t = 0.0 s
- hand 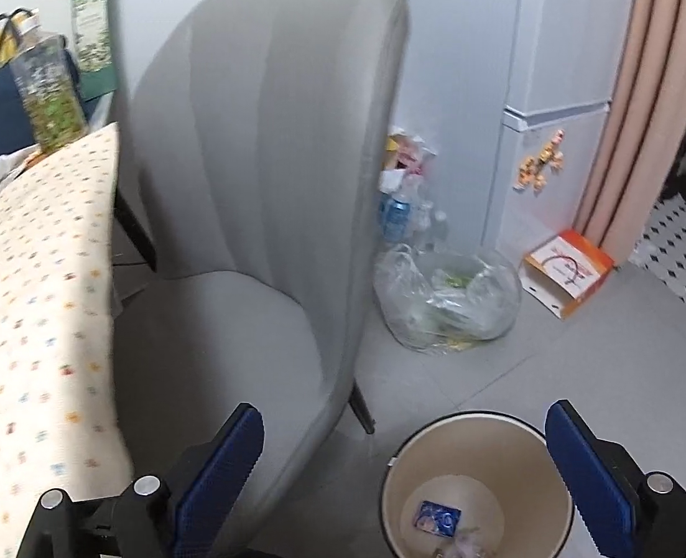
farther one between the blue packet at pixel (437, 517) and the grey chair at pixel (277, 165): The blue packet
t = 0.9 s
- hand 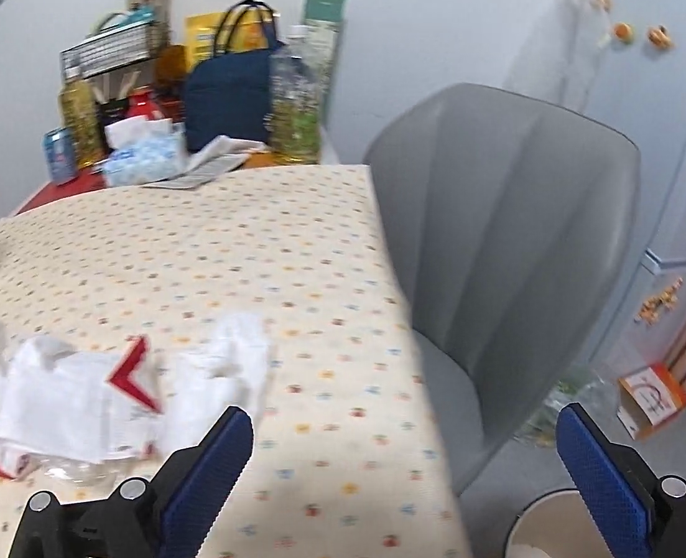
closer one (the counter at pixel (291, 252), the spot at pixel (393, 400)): The spot at pixel (393, 400)
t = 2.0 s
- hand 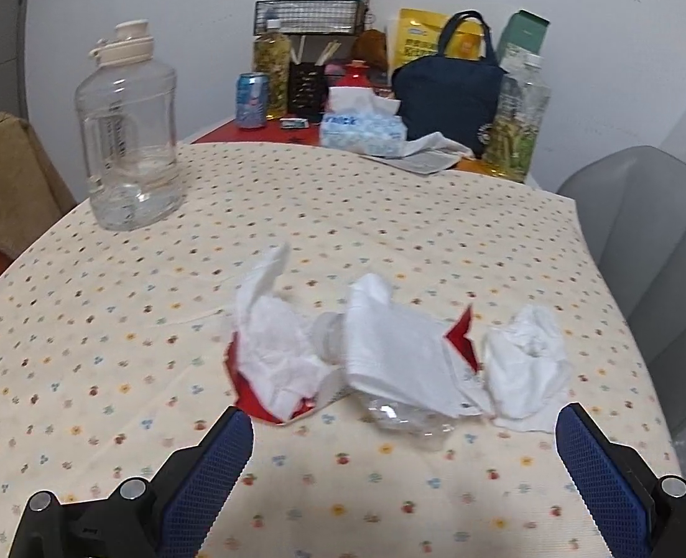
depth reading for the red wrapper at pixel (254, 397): 202 millimetres
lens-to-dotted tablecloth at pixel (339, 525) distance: 167 millimetres
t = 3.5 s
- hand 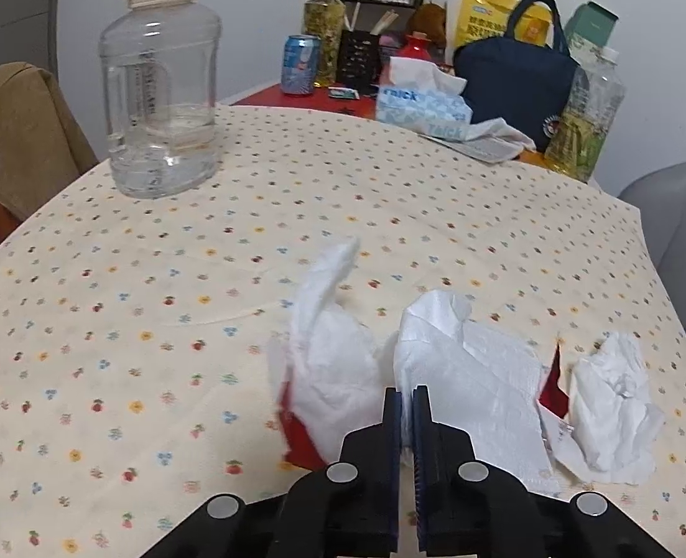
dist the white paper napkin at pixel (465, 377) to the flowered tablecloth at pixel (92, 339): 221 millimetres
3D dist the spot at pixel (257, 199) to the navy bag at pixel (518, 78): 484 millimetres
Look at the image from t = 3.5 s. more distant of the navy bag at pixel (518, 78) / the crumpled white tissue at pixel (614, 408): The navy bag
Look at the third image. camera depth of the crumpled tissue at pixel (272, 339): 212 millimetres
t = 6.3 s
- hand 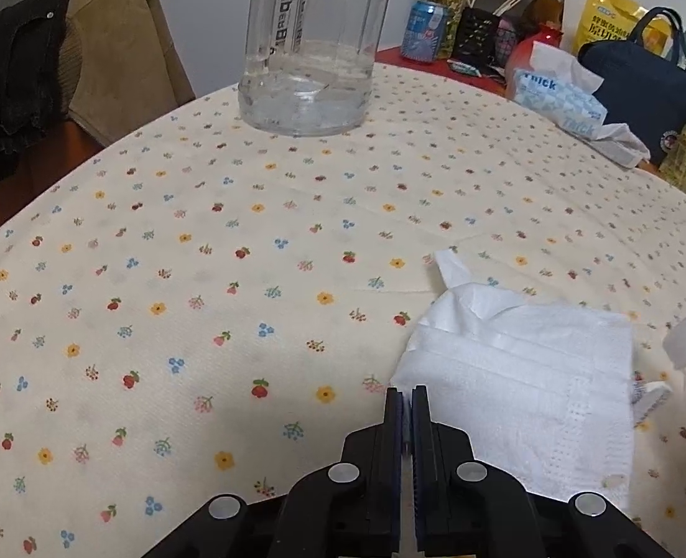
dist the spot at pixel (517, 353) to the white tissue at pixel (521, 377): 12 millimetres
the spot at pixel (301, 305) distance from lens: 176 millimetres
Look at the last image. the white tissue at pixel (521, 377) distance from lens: 134 millimetres
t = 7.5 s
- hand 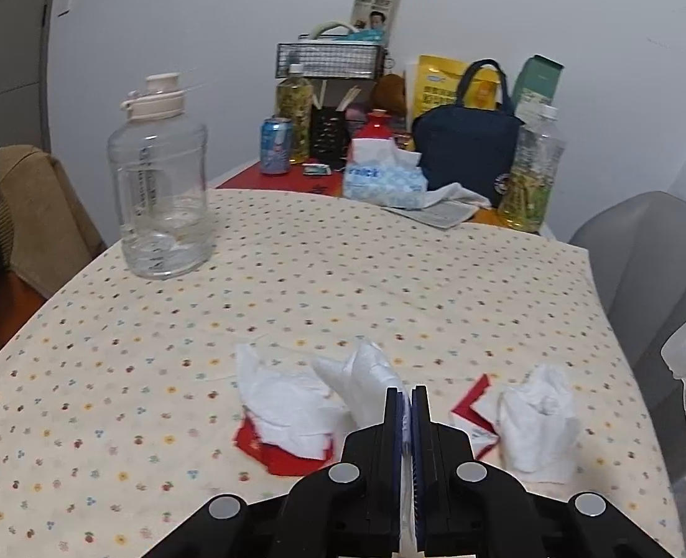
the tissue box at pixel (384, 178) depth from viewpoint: 622 millimetres
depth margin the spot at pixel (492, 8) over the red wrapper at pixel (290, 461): 528 millimetres
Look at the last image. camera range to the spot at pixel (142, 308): 369 millimetres
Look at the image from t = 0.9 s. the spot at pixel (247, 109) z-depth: 619 millimetres
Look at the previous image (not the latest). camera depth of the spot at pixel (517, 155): 339 millimetres
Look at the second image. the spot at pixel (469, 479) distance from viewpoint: 486 millimetres
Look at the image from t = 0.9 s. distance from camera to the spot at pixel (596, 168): 402 millimetres
